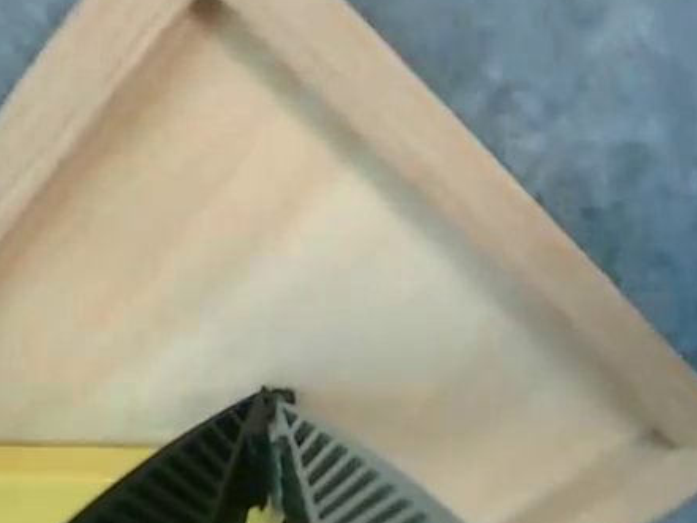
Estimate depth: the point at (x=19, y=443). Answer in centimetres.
approx. 12.2 centimetres

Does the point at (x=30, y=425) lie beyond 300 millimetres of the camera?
no

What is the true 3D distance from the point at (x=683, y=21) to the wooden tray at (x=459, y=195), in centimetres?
approx. 3.5 centimetres

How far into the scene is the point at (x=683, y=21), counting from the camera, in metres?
approx. 0.098 metres

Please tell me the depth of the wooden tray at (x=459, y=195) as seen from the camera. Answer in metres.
approx. 0.104 metres

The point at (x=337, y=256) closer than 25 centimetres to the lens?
yes

